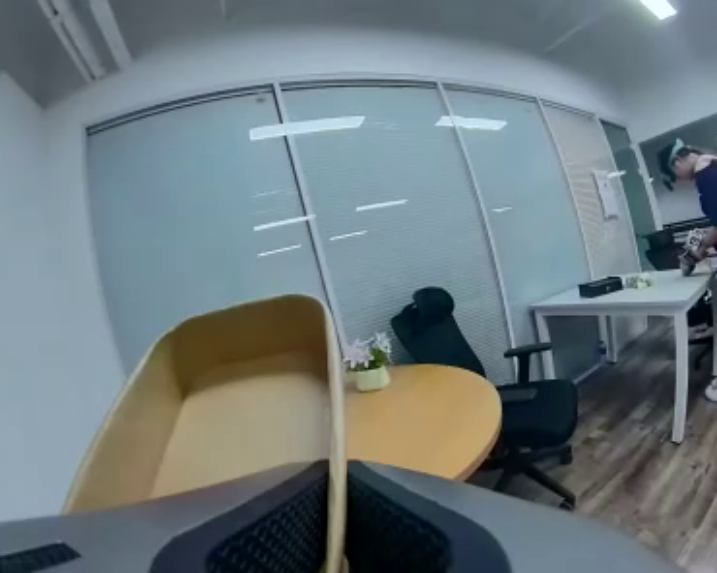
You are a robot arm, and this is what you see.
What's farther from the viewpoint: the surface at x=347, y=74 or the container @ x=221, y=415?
The surface at x=347, y=74
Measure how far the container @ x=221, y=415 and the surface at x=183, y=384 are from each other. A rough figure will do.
Roughly 33 millimetres
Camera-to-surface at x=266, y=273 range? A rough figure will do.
Roughly 1325 millimetres
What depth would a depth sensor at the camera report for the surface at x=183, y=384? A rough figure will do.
Roughly 152 millimetres
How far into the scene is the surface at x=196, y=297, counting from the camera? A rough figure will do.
Roughly 1219 millimetres
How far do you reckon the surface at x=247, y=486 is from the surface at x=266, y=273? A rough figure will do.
Roughly 1317 millimetres
